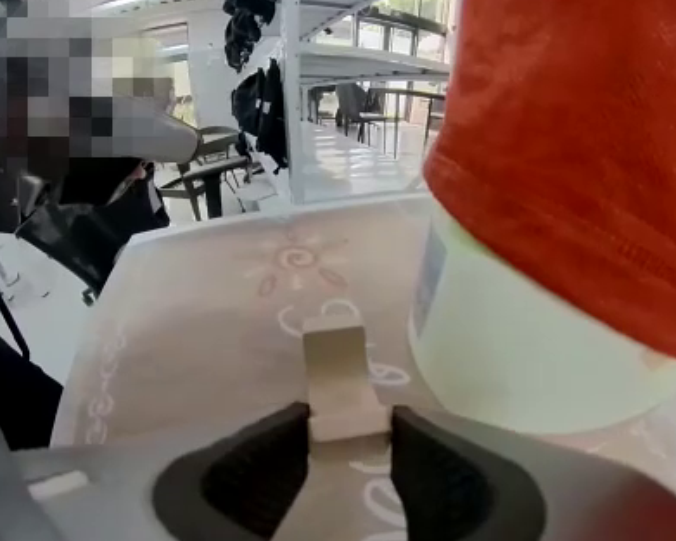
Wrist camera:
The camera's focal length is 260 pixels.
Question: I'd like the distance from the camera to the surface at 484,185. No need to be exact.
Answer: 3 inches

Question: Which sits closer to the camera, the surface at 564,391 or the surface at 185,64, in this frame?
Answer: the surface at 564,391

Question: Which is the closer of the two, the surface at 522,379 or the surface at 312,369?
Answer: the surface at 522,379

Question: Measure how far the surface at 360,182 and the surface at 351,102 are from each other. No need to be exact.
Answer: 92 inches

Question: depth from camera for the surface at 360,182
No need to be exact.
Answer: 37 inches

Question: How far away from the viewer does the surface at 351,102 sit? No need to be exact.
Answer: 105 inches

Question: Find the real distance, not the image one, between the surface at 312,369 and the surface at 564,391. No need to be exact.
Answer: 4 inches

